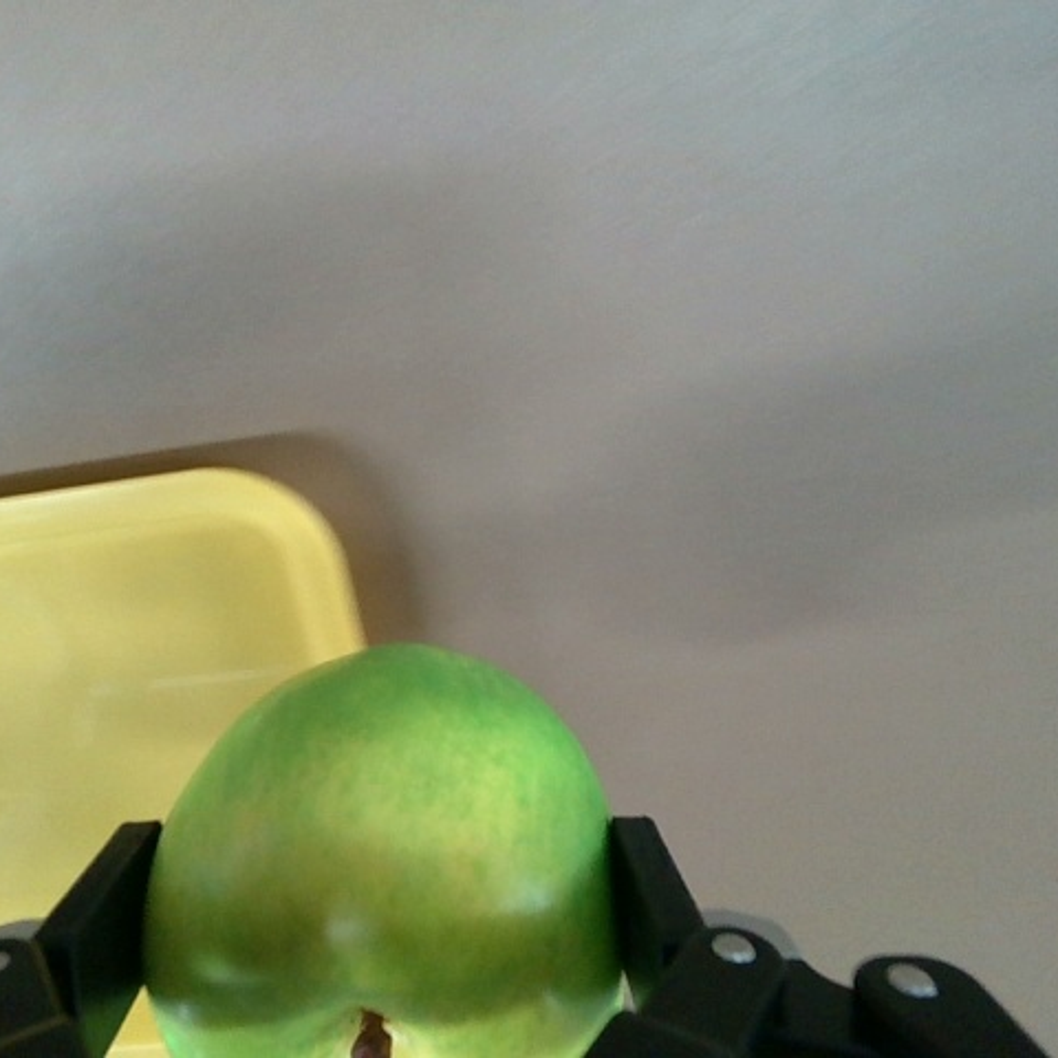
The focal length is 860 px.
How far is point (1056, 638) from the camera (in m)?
0.288
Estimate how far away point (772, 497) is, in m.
0.272
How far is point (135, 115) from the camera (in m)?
0.234
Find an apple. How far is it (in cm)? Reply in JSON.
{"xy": [382, 876], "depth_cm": 11.6}
